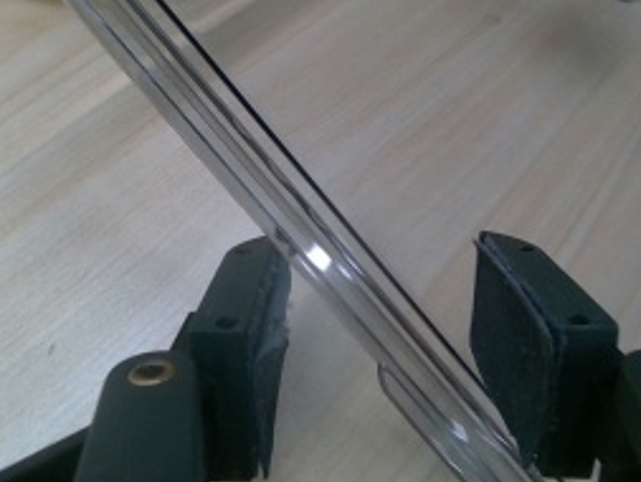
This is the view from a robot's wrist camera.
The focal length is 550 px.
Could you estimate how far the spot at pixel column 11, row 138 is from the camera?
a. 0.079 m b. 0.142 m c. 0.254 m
b
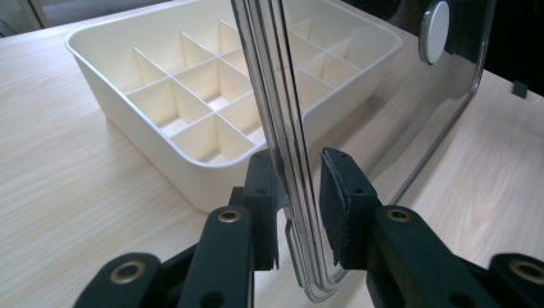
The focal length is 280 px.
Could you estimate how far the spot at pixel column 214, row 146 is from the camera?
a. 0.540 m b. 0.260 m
b
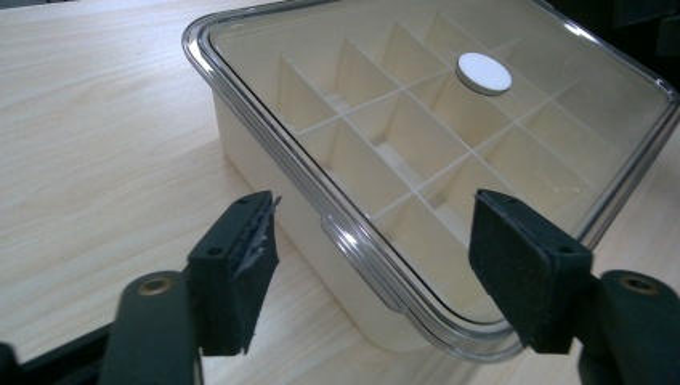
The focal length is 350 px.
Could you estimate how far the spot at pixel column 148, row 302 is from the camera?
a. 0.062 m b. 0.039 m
a
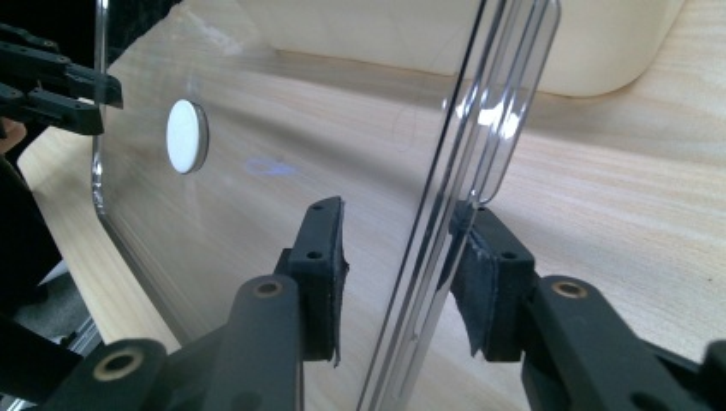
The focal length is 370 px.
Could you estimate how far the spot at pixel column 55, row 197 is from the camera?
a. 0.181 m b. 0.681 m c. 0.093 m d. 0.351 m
d
